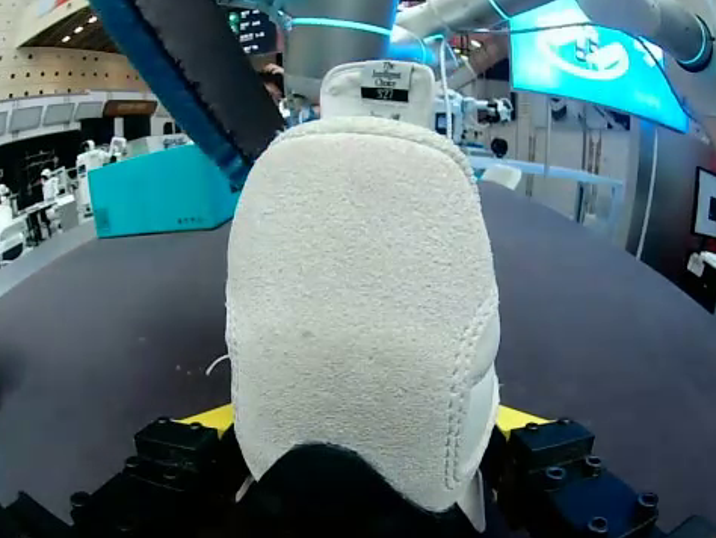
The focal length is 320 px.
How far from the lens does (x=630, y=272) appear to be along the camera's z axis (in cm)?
29.3

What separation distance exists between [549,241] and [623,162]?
3.265 metres

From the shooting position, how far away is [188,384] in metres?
0.157

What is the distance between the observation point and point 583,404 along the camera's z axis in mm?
132

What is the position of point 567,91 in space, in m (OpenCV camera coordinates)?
(0.973, -0.852, 1.094)

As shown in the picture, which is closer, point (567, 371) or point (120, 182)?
point (567, 371)

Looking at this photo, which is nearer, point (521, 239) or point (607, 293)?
point (607, 293)

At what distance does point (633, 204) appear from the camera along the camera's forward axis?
52.26 inches

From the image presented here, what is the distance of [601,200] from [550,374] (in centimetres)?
309.9

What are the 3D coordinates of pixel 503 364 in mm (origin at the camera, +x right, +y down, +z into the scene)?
(87, 57, 171)

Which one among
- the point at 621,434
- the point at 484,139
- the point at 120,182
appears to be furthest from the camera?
the point at 484,139

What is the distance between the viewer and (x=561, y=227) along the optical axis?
469mm

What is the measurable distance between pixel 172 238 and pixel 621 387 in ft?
1.810

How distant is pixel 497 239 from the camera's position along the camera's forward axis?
0.395 m

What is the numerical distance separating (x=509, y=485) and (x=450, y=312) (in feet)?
0.171

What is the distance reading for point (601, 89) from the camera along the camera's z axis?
1.017 meters

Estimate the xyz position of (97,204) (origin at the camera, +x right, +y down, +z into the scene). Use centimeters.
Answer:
(-50.2, -13.0, 45.5)

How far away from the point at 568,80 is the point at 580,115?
2.691 m

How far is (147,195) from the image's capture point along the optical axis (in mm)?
446

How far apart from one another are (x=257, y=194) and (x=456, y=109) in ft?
10.327

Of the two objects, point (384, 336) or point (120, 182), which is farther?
point (120, 182)

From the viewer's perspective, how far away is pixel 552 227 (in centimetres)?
46.4

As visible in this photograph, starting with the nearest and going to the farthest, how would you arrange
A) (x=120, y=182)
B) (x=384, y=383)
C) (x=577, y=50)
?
(x=384, y=383)
(x=120, y=182)
(x=577, y=50)
